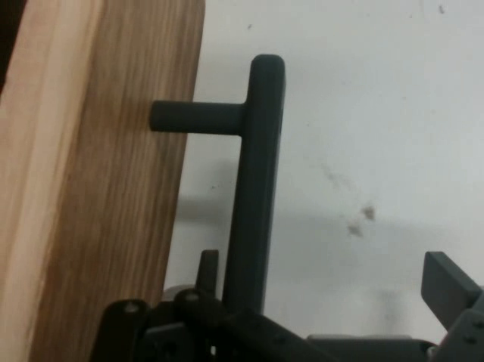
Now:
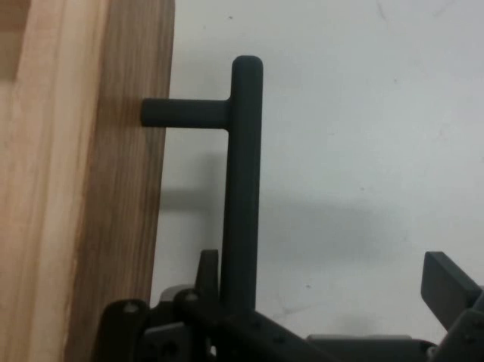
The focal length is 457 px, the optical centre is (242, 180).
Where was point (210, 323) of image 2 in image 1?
on the gripper
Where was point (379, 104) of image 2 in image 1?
out of view
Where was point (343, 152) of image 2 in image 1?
out of view
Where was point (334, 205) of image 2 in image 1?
out of view
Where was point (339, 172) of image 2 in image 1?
out of view
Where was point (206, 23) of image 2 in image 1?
out of view
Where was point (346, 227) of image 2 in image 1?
out of view
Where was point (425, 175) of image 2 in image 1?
out of view
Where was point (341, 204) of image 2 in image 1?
out of view
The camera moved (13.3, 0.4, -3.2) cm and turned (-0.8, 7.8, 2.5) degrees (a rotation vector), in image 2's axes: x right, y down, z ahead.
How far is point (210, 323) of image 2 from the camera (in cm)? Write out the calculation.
Same point in image 1: it moves with the camera, so can't triangulate
Depth by eye ≈ 11.5 cm
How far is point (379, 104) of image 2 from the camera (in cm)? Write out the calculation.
Same point in image 1: out of view, so can't triangulate
Depth by eye ≈ 28.4 cm
